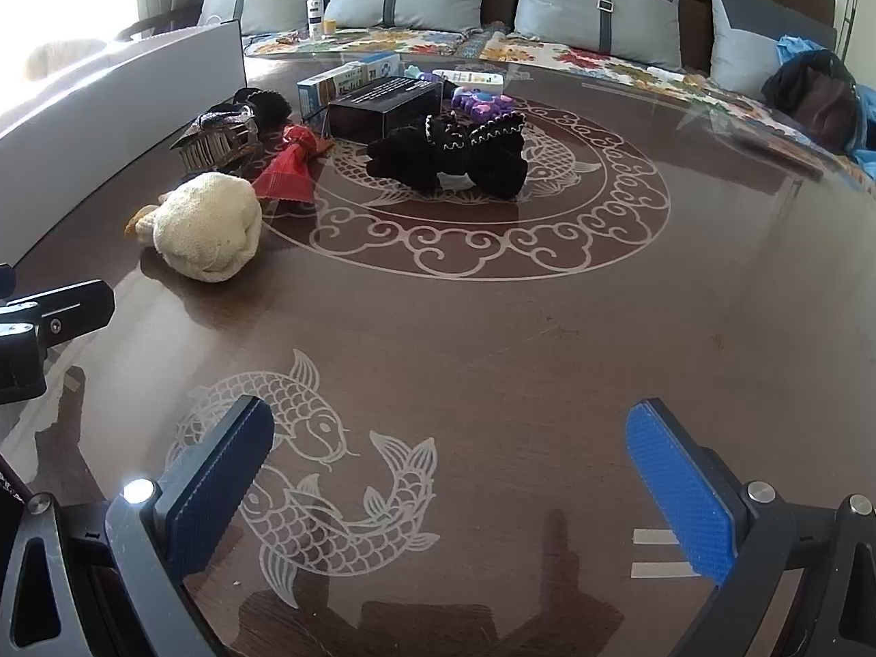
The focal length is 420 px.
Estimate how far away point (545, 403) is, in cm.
16.5
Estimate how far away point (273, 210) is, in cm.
26.2
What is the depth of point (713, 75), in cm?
108.6
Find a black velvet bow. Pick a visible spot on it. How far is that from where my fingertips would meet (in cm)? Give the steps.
Where the fingertips would meet: at (449, 394), depth ≈ 12.9 cm
Black velvet bow: at (487, 153), depth ≈ 26.2 cm
Forward = object depth − fingertip depth = 26.2 − 12.9 = 13.3 cm
Right of the fingertips ≈ 2.5 cm
Down from the fingertips ≈ -11.7 cm
Distance = √(forward² + right² + down²) = √(13.3² + 2.5² + (-11.7)²) = 17.9 cm
